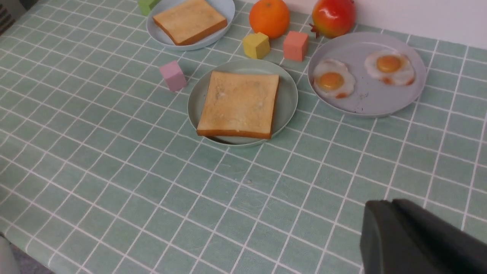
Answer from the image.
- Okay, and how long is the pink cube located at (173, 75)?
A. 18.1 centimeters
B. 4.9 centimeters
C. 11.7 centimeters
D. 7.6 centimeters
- B
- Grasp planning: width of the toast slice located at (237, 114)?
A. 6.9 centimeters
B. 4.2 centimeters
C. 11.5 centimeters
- C
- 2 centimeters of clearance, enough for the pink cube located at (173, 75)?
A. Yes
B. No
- B
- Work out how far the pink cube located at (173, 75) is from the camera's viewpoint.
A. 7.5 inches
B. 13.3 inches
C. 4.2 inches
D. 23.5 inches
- D
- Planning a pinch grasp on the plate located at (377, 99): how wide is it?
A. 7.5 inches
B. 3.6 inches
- A
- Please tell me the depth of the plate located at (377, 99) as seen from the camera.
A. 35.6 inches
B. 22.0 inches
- B
